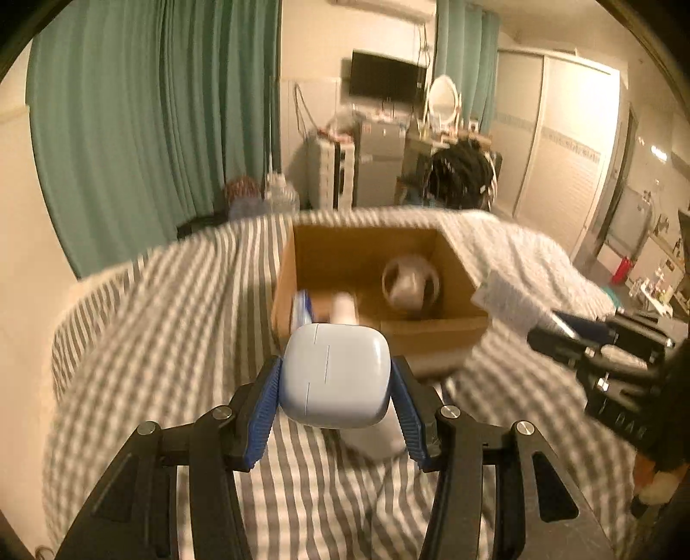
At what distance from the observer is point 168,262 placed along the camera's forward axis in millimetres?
329

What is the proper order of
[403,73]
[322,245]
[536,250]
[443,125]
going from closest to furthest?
[322,245], [536,250], [403,73], [443,125]

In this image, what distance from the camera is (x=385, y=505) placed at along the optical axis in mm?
206

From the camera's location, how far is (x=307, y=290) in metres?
0.407

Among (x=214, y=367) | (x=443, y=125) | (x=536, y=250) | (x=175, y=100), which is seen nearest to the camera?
(x=214, y=367)

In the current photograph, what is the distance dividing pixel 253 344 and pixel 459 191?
1.438 m

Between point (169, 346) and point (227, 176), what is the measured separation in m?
2.194

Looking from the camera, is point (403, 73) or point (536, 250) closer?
point (536, 250)

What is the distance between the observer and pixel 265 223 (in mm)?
568

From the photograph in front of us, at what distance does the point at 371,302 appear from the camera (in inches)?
15.51

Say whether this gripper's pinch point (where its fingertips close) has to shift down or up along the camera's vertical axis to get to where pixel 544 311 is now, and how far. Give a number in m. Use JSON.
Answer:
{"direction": "up", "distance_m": 0.024}

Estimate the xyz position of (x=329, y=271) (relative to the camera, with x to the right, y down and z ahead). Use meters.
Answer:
(-0.009, -0.036, 0.403)

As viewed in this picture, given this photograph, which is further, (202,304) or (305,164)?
(305,164)

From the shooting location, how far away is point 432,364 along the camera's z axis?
273 mm

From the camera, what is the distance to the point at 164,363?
0.224m

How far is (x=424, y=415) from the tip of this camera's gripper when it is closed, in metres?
0.061

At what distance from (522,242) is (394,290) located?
0.533 metres

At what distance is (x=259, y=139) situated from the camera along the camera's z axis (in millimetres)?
1871

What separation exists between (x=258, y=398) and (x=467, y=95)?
3.025m

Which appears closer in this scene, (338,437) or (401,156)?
(338,437)

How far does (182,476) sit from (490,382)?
305 mm

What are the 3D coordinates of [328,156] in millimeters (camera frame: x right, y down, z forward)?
(-45, -970, 1674)

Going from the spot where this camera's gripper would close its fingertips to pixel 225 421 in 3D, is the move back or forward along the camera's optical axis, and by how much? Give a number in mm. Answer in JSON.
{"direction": "back", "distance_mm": 60}

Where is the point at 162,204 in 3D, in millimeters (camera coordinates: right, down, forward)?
(-1168, -616, 1441)

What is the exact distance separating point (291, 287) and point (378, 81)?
228.0 cm

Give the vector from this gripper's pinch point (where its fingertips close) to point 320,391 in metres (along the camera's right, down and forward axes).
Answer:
(-0.006, 0.003, -0.032)

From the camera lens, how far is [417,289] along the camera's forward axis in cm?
35.5
